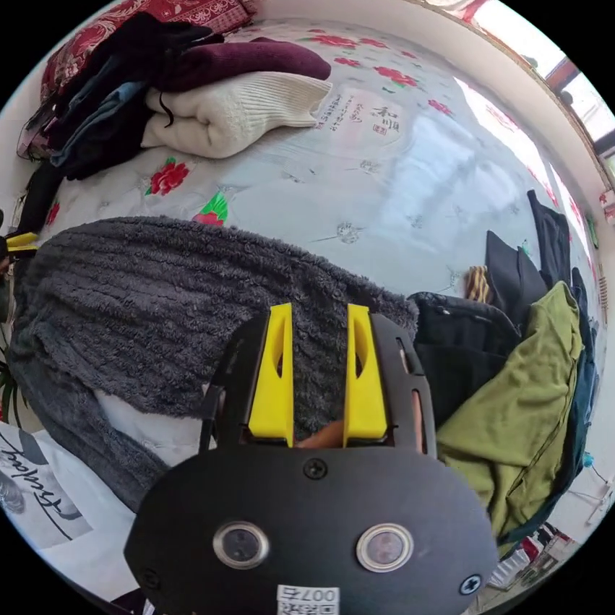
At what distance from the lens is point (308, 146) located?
0.310m

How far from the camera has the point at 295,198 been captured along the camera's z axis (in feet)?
0.965

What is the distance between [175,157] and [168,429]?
1.680 feet

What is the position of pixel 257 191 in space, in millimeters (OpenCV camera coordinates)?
(-79, -186, 293)

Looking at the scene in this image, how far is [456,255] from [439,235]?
4.6cm

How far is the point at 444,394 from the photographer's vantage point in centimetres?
23.2

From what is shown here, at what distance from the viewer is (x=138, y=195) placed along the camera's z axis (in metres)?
0.287

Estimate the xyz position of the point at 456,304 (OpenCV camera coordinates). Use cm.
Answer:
(22.9, -0.6, 26.6)

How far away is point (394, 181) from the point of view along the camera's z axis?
12.13 inches

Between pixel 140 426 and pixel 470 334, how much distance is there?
0.557 metres

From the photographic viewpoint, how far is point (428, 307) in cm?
26.7

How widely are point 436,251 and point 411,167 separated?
0.185m

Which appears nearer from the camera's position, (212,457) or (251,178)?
(212,457)

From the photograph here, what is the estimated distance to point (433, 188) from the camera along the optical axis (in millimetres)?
312

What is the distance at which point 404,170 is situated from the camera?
0.314 m

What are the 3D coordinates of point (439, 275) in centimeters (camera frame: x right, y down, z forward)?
(21.4, -5.2, 28.8)

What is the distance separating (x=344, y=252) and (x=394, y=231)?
0.310 feet

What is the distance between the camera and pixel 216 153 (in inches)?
10.78

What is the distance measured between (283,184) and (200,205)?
0.466 ft

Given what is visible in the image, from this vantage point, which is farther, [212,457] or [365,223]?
[365,223]
